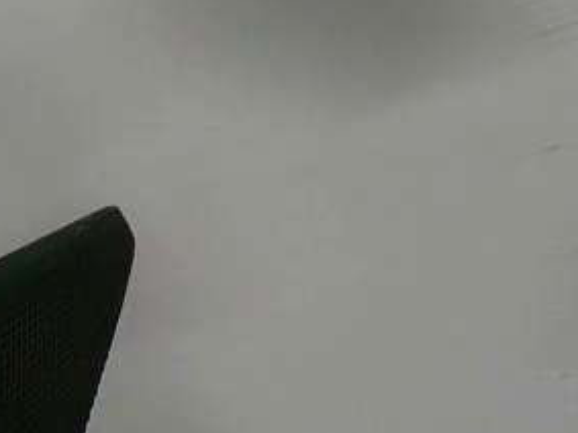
i need the depth for the spot at pixel (178, 325)
A. 262 millimetres
B. 547 millimetres
Answer: B.
i need the depth for the spot at pixel (237, 195)
A. 792 millimetres
B. 476 millimetres
Answer: B.
i need the depth for the spot at pixel (382, 385)
A. 1018 millimetres
B. 464 millimetres
Answer: B.
i need the depth for the spot at pixel (278, 1)
A. 412 millimetres
B. 818 millimetres
C. 105 millimetres
D. 208 millimetres
Answer: A.
i need the depth for the spot at pixel (64, 88)
A. 266 millimetres
B. 67 millimetres
C. 531 millimetres
D. 134 millimetres
Answer: C.
i need the depth for the spot at pixel (297, 94)
A. 427 millimetres
B. 714 millimetres
Answer: A.
